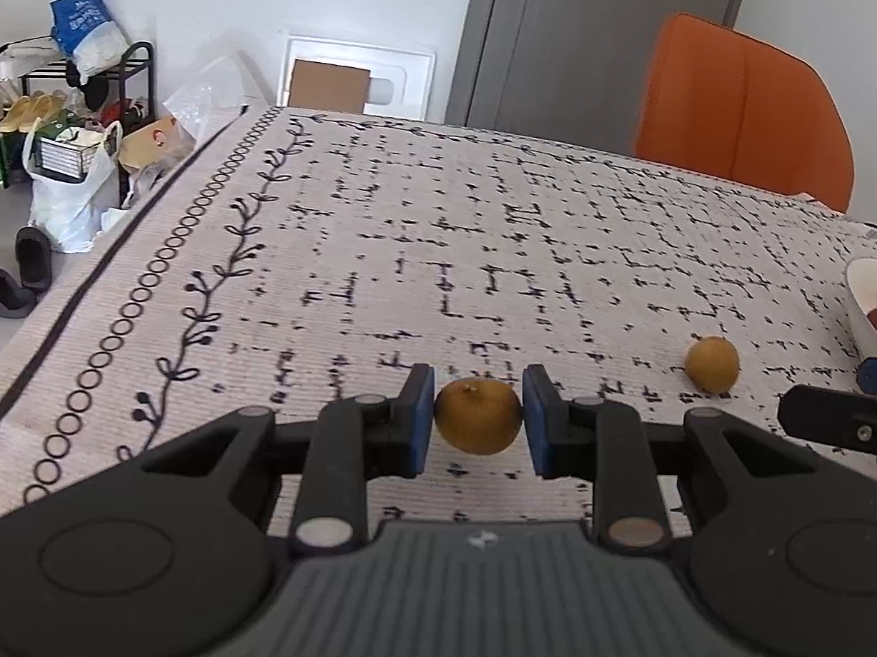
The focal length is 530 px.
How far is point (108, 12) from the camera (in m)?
1.30
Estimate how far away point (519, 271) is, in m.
0.28
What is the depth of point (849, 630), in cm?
3.5
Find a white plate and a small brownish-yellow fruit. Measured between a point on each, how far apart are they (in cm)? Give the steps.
White plate: pixel (870, 278), depth ≈ 32.6 cm
Small brownish-yellow fruit: pixel (477, 410), depth ≈ 12.7 cm
Offset across the image ≈ 29.7 cm
Depth offset = 32.6 − 12.7 = 19.9 cm
Straight-line distance = √(offset across the image² + depth offset²) = √(29.7² + 19.9²) = 35.8 cm
